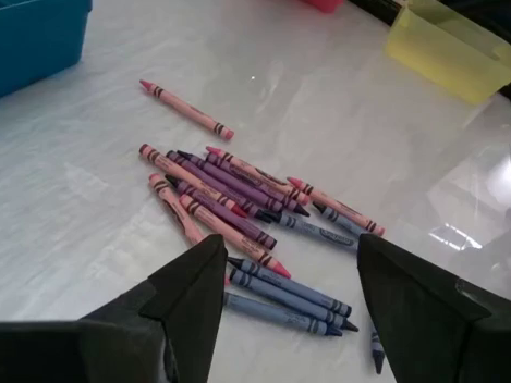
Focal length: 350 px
If this photo were flipped upside down, would the blue-grey paper-wrapped crayon seen at 245,264 appear above the pink crayon seen at 189,111? Yes.
In the camera image, if the gripper moves a little to the left, is it moving away from or toward the pink-red crayon seen at 170,167? Toward.
Should someone who says the pink crayon seen at 189,111 appears left of the gripper in the wrist camera view be corrected? No.
If a loop walks image rows from top to bottom, which of the blue-grey paper-wrapped crayon seen at 245,264 or the pink-red crayon seen at 170,167 does it hit last? The blue-grey paper-wrapped crayon.
